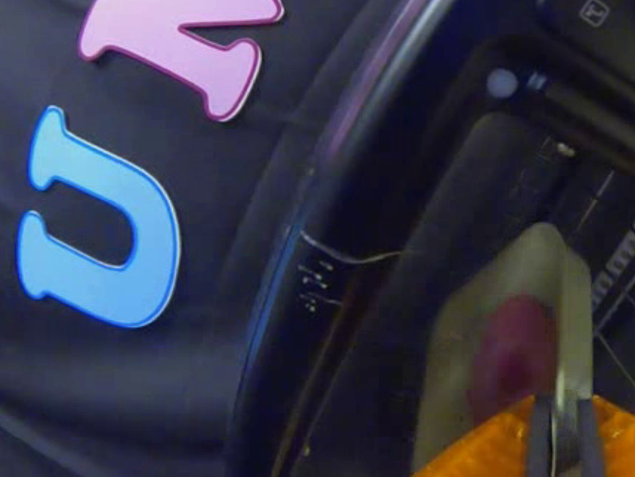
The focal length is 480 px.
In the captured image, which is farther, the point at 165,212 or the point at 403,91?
the point at 165,212

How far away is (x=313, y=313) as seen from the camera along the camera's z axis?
9.8 cm

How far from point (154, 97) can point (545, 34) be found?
2.171ft

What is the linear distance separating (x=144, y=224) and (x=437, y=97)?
69.2 centimetres

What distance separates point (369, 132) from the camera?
0.078 metres

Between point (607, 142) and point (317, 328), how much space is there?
7.2 centimetres

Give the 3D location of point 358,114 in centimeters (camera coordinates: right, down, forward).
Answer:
(0.6, -2.3, 7.8)

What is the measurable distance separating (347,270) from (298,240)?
11 mm

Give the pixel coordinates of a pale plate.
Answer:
(501, 307)

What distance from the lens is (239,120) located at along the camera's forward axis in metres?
0.642

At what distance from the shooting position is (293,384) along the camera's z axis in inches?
4.36

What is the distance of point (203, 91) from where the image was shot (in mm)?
631

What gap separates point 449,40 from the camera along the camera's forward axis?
68 mm

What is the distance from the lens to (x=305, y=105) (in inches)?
24.62

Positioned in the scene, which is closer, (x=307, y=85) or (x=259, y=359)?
(x=259, y=359)

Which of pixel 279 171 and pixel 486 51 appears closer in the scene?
pixel 486 51

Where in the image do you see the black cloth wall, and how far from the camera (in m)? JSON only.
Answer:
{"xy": [190, 248], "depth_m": 0.711}

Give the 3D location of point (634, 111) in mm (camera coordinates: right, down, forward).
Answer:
(56, -27, 72)

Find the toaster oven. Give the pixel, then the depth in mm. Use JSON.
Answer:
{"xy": [634, 144], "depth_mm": 77}

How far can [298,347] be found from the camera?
10.4 cm
